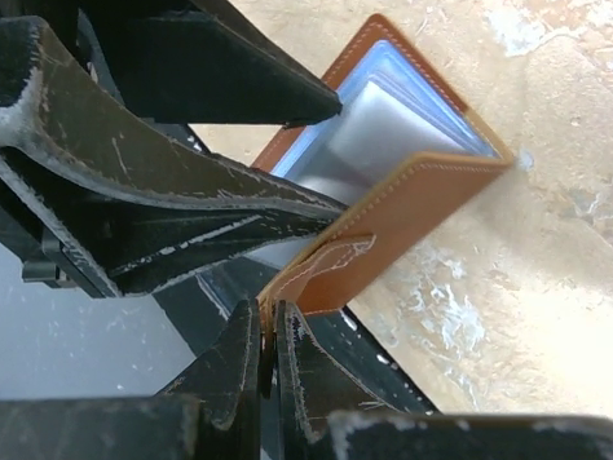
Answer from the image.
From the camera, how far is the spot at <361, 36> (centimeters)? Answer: 22.5 centimeters
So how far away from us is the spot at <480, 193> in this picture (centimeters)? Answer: 21.2 centimeters
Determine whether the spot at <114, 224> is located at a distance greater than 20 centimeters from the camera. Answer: no
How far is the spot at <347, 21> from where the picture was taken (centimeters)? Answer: 23.2 centimeters
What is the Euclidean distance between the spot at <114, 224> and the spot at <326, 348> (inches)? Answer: 6.3 inches
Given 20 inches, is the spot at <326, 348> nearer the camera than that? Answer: yes
